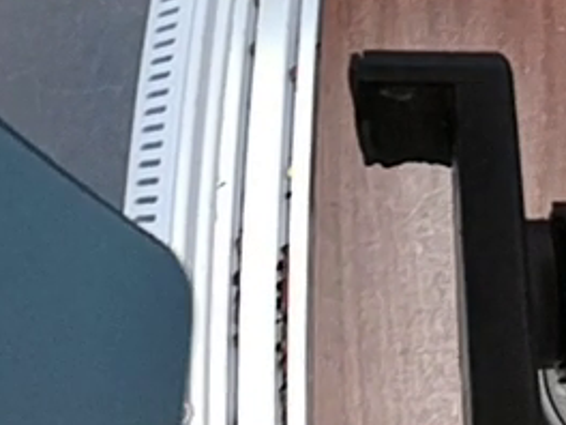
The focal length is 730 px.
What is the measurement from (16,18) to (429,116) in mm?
523

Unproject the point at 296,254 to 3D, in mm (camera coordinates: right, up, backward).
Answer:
(7, -21, -365)

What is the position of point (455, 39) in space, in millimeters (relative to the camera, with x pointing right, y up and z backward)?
(83, 84, -340)

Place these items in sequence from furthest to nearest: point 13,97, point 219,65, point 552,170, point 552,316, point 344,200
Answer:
point 13,97, point 219,65, point 344,200, point 552,170, point 552,316

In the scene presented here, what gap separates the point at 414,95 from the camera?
103mm

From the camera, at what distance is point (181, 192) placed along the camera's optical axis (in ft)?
1.35

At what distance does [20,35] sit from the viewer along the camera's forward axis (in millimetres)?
540

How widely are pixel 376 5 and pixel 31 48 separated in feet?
0.95

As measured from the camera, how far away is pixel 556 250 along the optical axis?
3.65 inches

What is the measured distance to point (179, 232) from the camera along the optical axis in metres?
0.41

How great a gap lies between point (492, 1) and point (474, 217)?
0.899 feet

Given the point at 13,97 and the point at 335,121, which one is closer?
the point at 335,121

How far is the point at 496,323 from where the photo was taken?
3.38 inches

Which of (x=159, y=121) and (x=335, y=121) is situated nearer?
(x=335, y=121)

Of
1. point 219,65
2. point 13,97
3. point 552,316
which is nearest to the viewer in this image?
point 552,316

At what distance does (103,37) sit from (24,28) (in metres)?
0.10

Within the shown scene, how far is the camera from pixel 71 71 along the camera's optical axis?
492mm

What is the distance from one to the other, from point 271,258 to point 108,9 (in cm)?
22.8

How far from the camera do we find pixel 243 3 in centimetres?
42.0

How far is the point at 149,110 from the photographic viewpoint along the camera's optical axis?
17.34 inches

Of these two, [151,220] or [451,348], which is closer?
[451,348]

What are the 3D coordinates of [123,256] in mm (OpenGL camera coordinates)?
(-22, -6, -100)

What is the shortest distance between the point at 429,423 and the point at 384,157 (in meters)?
0.23
